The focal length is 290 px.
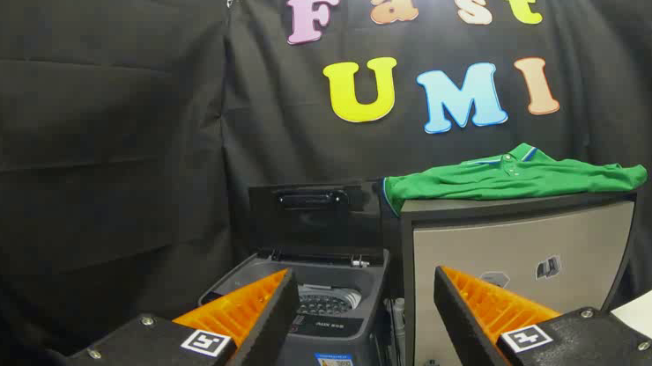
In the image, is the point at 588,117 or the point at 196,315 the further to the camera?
the point at 588,117

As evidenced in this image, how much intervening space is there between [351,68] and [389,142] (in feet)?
1.408

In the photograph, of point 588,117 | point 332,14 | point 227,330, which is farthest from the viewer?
point 332,14

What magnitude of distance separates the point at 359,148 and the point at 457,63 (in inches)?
24.22

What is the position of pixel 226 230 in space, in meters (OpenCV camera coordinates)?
(-0.426, 0.236, 1.175)

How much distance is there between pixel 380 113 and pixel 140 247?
1.153 metres

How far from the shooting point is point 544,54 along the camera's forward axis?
90.0cm

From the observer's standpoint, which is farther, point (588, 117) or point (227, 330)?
point (588, 117)

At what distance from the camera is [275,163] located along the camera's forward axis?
1.224m

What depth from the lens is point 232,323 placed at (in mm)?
100

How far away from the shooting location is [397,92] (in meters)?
1.158

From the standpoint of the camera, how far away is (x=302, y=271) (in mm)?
745

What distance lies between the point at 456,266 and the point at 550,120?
40.29 inches

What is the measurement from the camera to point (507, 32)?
3.146ft

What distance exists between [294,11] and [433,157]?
1078mm

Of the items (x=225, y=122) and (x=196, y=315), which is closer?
(x=196, y=315)

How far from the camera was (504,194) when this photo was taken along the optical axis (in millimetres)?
349

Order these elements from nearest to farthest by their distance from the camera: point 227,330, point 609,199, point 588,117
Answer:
point 227,330, point 609,199, point 588,117

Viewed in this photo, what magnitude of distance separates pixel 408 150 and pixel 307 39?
774 mm

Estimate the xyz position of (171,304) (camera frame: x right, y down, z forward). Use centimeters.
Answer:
(-62.1, 55.9, 91.7)

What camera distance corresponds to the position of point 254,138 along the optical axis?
47.80 inches

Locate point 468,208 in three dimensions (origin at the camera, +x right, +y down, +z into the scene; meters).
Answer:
(0.188, 0.044, 0.352)

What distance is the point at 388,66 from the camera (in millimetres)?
1155
